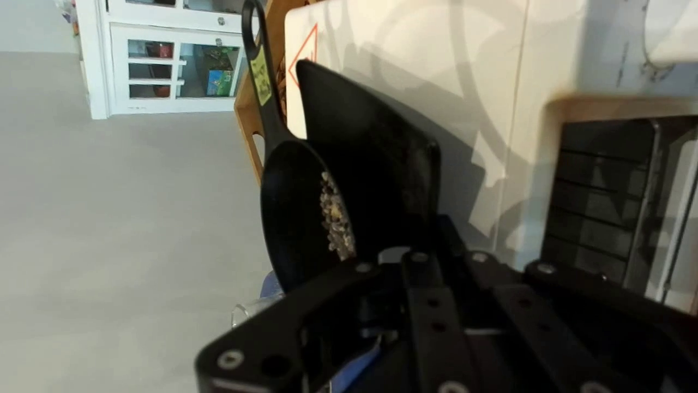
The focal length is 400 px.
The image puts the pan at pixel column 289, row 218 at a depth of 0.23 m.
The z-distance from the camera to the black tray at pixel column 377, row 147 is 0.17 m.
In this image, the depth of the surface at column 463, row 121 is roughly 0.17 m.
